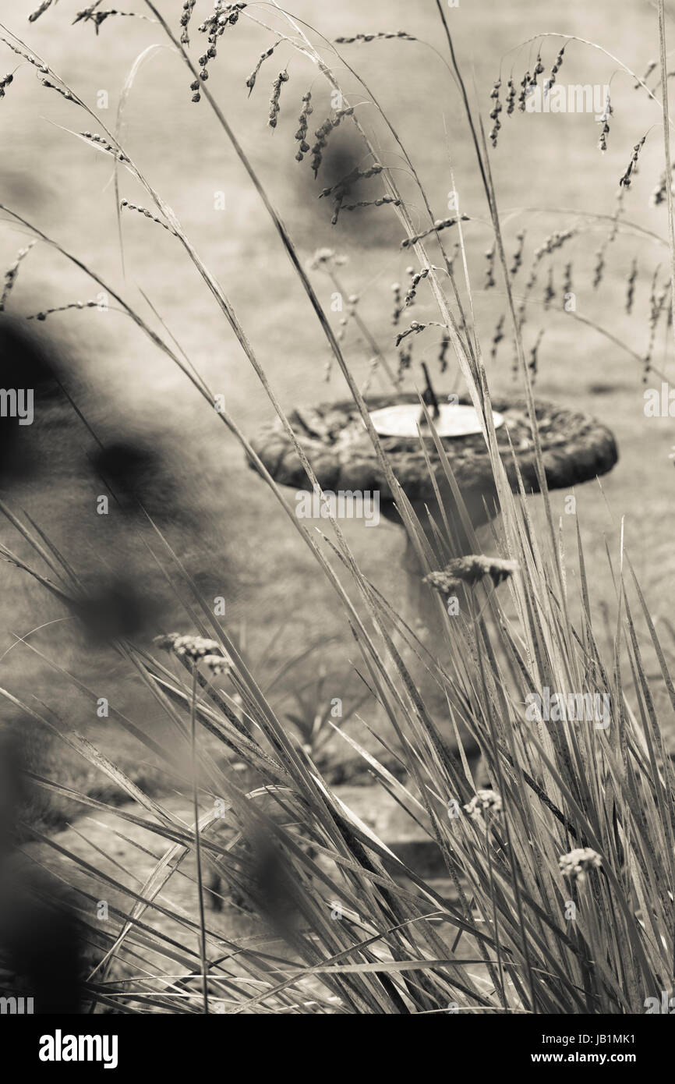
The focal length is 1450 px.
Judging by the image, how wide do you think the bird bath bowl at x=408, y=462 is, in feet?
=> 1.5 ft
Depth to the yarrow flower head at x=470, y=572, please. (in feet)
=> 3.7 ft
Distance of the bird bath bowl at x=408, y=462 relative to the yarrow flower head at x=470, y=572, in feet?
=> 2.4 ft
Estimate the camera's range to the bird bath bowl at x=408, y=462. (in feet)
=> 6.1 ft
